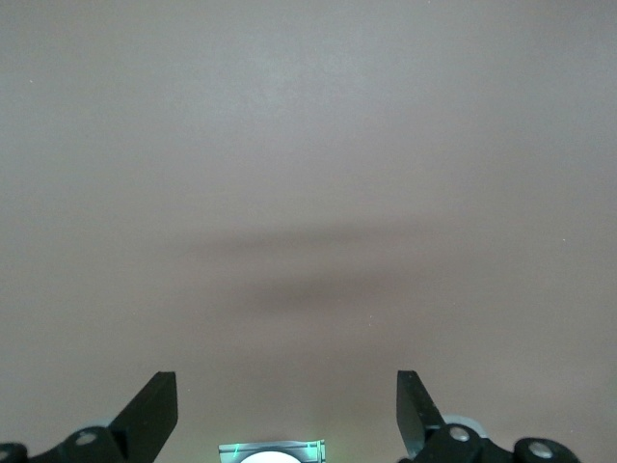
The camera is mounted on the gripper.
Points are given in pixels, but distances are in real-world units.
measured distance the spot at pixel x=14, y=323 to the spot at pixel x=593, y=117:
97.4cm.
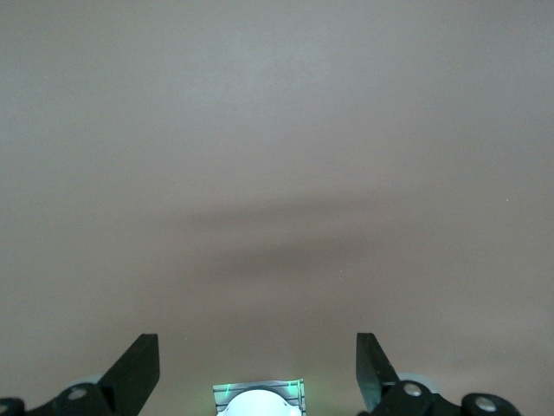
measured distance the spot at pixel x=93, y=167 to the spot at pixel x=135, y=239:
14.8cm.
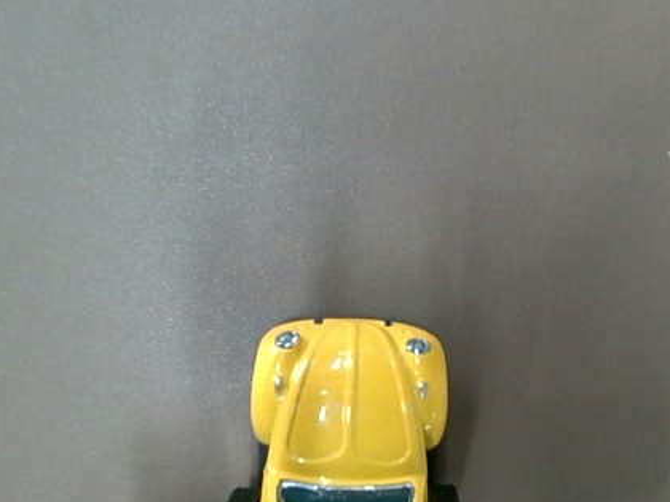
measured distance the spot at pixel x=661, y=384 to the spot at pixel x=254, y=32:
14.3cm.
